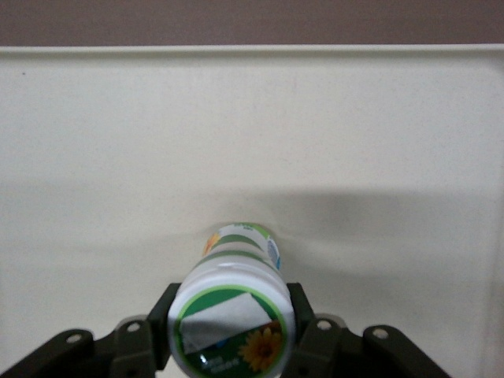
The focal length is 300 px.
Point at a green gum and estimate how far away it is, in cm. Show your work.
Pixel: (236, 264)
Edges: (173, 300), (290, 300)
Apparent size = 290 - 173 = 117 px
True size ≈ 4.7 cm
Distance = focal length · true size / apparent size = 300 · 4.7 / 117 = 12.1 cm
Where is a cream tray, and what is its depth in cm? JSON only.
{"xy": [252, 118], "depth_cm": 19.9}
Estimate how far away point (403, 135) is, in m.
0.195
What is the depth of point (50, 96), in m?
0.205
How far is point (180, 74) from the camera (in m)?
0.198
